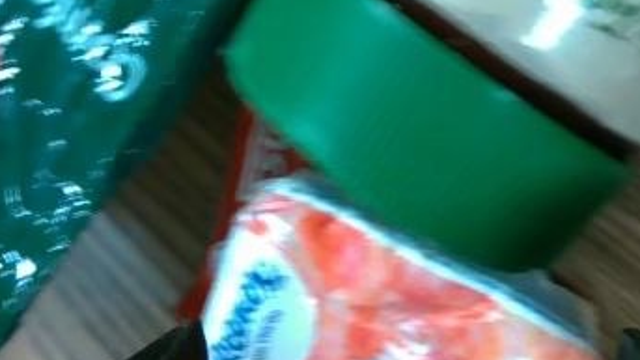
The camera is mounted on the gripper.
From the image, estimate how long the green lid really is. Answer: Approximately 0.060 metres.
